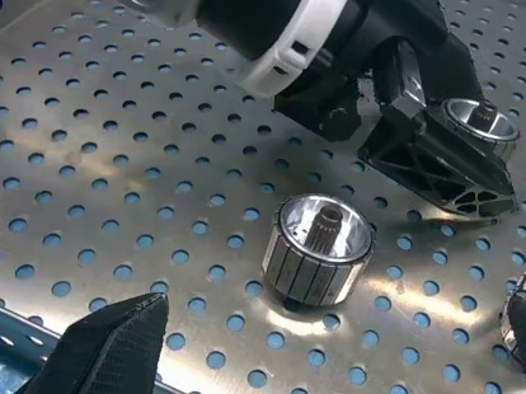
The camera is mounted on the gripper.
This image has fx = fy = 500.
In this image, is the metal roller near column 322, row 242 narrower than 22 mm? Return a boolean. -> False
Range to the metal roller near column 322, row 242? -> About 165 mm.
